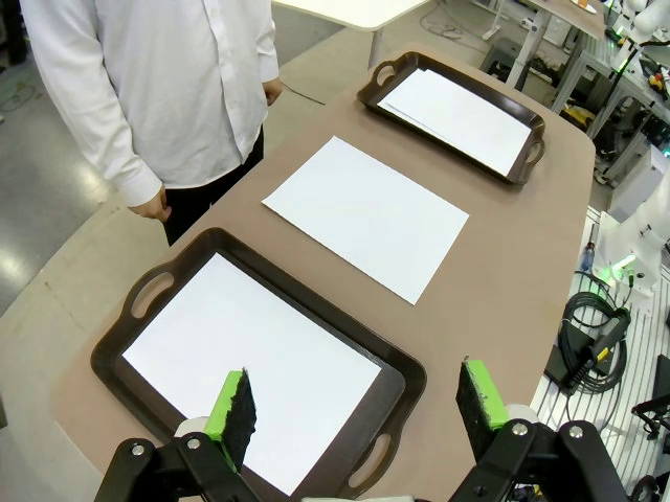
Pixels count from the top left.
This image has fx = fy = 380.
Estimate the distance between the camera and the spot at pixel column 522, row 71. 2073 mm.
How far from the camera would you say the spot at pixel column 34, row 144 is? 1775 mm.
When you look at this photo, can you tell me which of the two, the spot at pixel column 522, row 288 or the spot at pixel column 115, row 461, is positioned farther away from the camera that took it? The spot at pixel column 522, row 288.
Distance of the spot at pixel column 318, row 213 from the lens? 618 mm.
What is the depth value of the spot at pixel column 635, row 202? 1666 mm.
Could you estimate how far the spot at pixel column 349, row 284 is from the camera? 561 mm.
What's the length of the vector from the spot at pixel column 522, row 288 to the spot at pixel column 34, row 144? 2628 mm.
